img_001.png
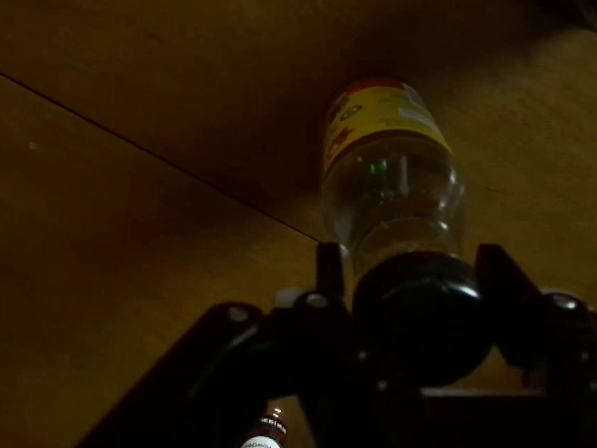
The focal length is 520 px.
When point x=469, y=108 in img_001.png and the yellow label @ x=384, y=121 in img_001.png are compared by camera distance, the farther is point x=469, y=108 in img_001.png.
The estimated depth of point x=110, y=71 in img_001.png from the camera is 31.6 centimeters.
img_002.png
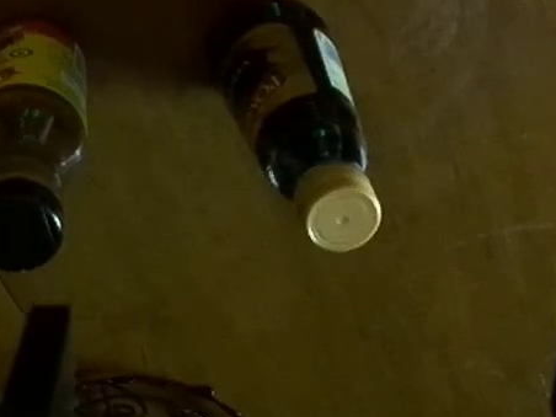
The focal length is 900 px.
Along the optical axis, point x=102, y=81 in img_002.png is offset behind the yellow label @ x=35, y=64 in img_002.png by 7.7 centimeters.
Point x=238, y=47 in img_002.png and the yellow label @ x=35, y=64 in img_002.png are 11.1 centimeters apart.
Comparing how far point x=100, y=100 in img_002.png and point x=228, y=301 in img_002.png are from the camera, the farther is point x=228, y=301 in img_002.png.
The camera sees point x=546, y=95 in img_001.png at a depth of 30.7 centimeters.
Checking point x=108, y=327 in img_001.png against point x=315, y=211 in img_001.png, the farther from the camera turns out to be point x=108, y=327 in img_001.png.
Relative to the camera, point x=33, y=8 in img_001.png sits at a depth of 30.1 centimeters.
